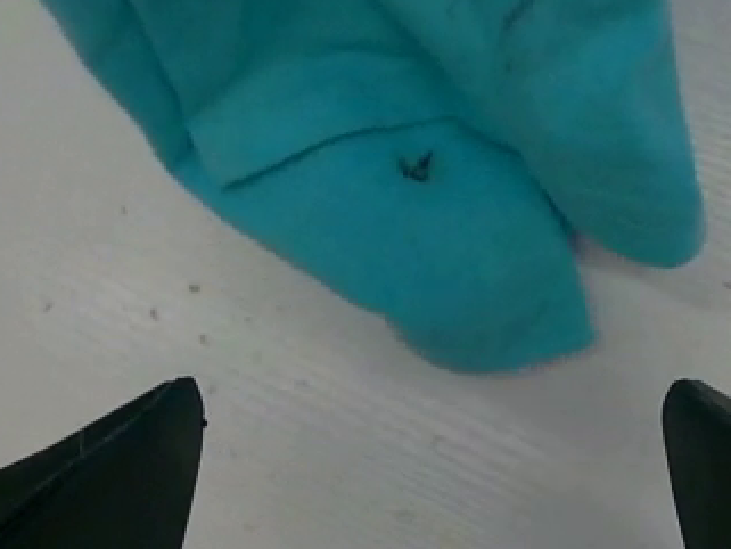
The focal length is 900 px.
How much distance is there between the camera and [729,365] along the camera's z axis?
0.245 metres

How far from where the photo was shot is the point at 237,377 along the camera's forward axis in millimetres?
280

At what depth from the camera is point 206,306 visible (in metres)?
0.282

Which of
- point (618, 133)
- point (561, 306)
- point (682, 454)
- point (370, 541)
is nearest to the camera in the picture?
point (682, 454)

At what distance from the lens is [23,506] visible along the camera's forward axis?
0.092 meters

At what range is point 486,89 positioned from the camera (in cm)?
24.9

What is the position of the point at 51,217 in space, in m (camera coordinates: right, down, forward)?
(-0.099, -0.018, 0.293)

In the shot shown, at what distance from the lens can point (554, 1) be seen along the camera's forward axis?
0.786 feet

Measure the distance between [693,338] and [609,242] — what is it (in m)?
0.037

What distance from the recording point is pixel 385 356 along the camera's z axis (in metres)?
0.269

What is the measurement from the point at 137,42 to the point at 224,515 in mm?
147

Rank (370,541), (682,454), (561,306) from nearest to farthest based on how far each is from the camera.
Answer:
(682,454), (561,306), (370,541)

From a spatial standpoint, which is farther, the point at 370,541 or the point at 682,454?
the point at 370,541

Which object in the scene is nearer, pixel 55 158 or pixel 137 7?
pixel 137 7

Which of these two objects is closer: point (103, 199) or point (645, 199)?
point (645, 199)

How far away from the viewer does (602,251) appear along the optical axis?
0.253 metres

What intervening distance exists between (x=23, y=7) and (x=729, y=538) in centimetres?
26.5

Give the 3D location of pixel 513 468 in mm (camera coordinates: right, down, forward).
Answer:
(44, 57, 261)

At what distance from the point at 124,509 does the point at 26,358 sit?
20.0 cm

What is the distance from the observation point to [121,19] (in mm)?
275

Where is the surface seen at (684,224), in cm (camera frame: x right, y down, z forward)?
(8.7, -1.4, 23.8)
